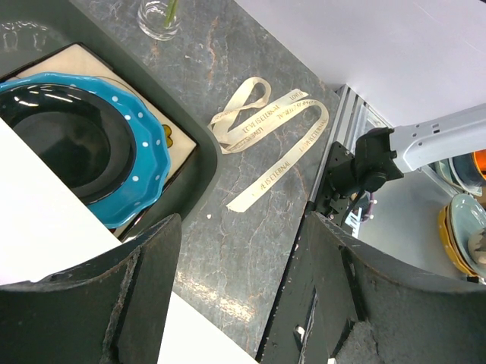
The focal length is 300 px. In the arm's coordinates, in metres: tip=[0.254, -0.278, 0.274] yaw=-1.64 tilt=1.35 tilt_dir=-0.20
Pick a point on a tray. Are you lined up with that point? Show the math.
Tray: pixel (36, 28)
Spot straight below the gripper: (142, 280)
Gap right in the picture ~ -0.184 m
Gap up in the picture ~ 0.306 m
Picture right, in the arm's axes = (cos(yaw), sin(yaw)) = (cos(-1.64), sin(-1.64)) = (-0.069, -0.998)
Picture up, in the arm's axes = (-sin(yaw), cos(yaw)) = (0.998, -0.069)
Move = gap right * picture right + gap up * picture up = -0.184 * (-0.069, -0.998) + 0.306 * (0.998, -0.069) = (0.318, 0.163) m
Goal = tip + move = (0.254, -0.278) + (0.318, 0.163) = (0.572, -0.115) m
Distance to move = sqrt(0.318**2 + 0.163**2) = 0.357 m
Lined up (within 0.02 m)? 0.357 >= 0.02, so no
